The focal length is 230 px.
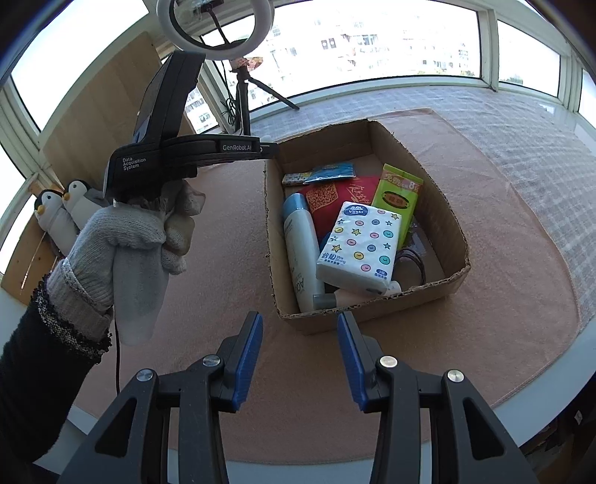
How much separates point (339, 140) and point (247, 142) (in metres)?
0.209

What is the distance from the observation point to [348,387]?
0.185 meters

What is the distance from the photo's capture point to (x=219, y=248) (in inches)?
12.77

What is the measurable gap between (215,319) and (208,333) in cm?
2.0

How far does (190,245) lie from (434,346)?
0.364m

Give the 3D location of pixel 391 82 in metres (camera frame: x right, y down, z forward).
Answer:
(0.268, -0.511, 0.481)

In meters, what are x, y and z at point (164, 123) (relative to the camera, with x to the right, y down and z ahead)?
(-0.090, -0.091, 0.114)

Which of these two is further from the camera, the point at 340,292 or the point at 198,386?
the point at 340,292

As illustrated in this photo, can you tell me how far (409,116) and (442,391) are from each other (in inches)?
19.93

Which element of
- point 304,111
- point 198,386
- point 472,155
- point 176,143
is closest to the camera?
point 198,386

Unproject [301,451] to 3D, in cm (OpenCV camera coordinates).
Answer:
(0.3, 18.2, 16.0)

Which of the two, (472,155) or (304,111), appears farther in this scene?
(304,111)

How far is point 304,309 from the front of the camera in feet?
0.646

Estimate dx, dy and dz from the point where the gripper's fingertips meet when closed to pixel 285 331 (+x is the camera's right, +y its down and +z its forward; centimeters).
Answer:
(-1.5, 4.0, 10.2)

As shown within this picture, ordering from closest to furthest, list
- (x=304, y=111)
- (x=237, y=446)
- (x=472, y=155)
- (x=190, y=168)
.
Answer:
(x=190, y=168), (x=237, y=446), (x=472, y=155), (x=304, y=111)

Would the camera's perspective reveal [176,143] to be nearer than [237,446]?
Yes

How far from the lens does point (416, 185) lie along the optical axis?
20.9cm

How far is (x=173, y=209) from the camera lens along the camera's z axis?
16.8cm

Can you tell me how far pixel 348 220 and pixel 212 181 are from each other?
1.194 ft

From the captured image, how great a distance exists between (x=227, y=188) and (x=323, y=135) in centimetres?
20.4

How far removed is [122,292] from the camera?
0.141m

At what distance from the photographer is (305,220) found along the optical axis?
9.25 inches

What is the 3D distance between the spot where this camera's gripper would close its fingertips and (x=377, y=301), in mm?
61

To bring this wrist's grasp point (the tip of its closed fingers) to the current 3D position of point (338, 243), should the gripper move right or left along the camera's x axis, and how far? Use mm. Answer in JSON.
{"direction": "right", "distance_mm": 28}

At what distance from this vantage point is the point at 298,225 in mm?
232

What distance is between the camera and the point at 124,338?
149 millimetres

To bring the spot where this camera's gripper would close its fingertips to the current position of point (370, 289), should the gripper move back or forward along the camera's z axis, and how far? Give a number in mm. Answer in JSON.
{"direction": "forward", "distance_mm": 27}
